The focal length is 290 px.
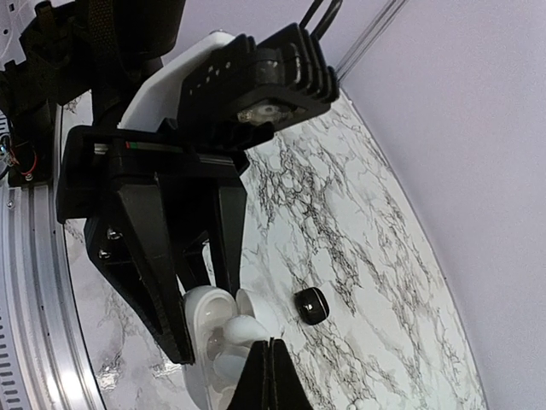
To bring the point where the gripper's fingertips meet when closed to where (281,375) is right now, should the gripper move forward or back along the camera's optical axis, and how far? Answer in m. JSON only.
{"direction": "back", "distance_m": 0.024}

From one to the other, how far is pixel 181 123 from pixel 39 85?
0.172 meters

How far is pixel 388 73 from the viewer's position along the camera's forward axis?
27.46 inches

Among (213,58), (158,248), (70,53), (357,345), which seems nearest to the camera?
(213,58)

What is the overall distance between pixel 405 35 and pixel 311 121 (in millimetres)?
367

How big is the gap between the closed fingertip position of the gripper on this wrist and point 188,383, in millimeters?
54

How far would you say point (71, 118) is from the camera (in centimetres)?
38.6

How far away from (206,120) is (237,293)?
74 mm

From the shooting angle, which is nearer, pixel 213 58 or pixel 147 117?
pixel 213 58

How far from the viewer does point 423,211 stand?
671 millimetres

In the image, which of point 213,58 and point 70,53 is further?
point 70,53

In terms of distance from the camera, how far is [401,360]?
438 mm

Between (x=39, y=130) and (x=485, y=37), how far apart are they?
2.824 feet

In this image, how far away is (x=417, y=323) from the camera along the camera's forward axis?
49.6 cm

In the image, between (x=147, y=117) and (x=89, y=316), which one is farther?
(x=89, y=316)

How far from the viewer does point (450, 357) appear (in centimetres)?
49.3

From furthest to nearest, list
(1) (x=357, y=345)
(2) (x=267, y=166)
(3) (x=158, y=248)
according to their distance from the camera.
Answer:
(2) (x=267, y=166)
(1) (x=357, y=345)
(3) (x=158, y=248)

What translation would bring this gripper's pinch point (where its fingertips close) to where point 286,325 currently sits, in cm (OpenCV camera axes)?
(2.7, 11.8, 29.3)

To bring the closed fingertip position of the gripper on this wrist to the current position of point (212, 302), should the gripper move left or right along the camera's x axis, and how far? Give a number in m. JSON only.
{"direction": "left", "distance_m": 0.023}

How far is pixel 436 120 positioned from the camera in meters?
0.610

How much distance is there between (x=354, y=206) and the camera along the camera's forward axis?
56.8 centimetres

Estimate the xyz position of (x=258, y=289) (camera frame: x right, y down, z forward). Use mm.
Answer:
(-11, 120, 395)

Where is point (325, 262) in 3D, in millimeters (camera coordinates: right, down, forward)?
(98, 98, 469)

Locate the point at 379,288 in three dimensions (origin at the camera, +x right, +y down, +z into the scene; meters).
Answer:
(0.207, 0.156, 0.495)

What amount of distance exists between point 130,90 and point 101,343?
27.8 cm

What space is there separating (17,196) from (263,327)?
1.267ft

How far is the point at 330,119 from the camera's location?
68.6 cm
